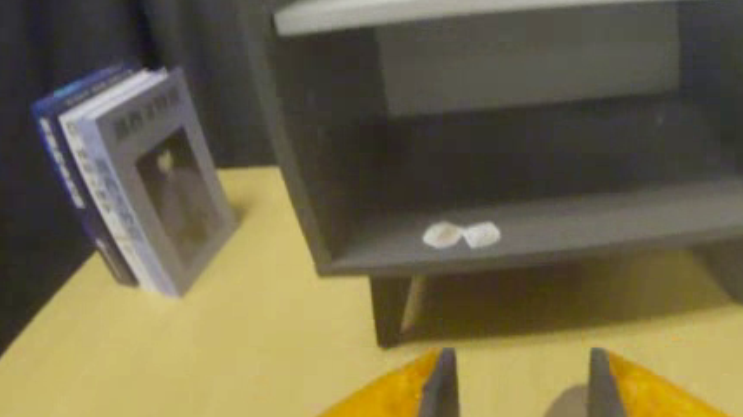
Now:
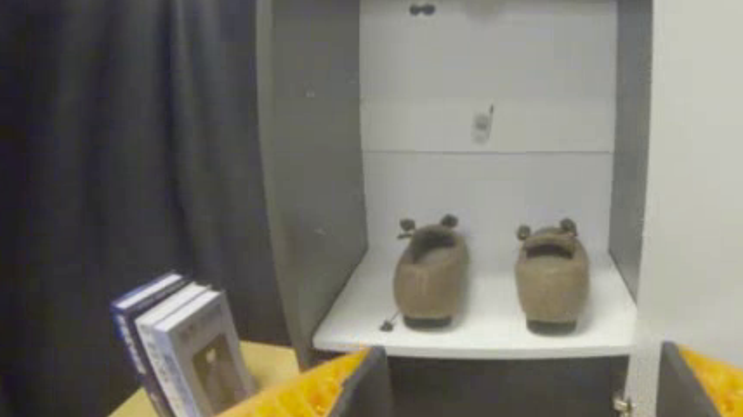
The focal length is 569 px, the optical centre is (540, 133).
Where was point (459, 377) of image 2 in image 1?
[502, 143]
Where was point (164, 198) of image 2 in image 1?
[121, 12]
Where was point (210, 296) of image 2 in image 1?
[163, 77]
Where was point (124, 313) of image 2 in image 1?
[47, 114]
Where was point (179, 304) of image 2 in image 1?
[120, 91]
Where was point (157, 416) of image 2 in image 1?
[112, 278]
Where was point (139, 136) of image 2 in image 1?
out of view
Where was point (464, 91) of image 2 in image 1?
out of view
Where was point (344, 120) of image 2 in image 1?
out of view
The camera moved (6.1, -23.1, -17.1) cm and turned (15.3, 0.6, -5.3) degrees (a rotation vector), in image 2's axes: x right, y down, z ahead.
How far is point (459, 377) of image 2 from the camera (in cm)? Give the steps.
In image 1: (502, 143)
Lens distortion: too large to triangulate
Estimated depth ≈ 71.6 cm
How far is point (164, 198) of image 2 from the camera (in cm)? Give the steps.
In image 1: (121, 12)
Lens distortion: too large to triangulate
Estimated depth ≈ 91.1 cm
